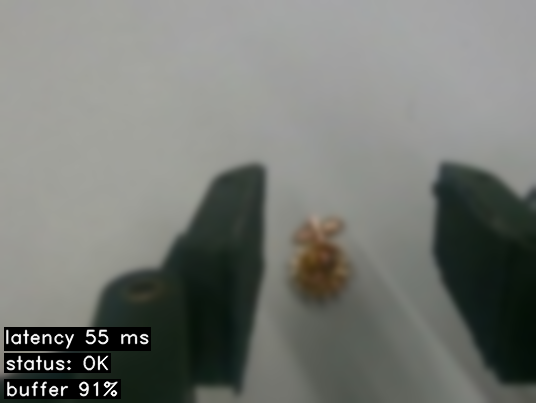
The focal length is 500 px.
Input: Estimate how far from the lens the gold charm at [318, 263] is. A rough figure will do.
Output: Roughly 127 millimeters
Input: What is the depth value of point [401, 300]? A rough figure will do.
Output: Roughly 125 millimeters
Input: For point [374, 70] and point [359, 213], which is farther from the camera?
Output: Point [374, 70]
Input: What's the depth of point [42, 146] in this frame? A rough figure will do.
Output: Roughly 150 millimeters
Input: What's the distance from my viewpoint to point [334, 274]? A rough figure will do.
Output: Roughly 126 millimeters
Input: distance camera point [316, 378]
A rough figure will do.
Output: Roughly 118 millimeters
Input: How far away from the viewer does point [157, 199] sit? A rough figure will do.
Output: Roughly 140 millimeters
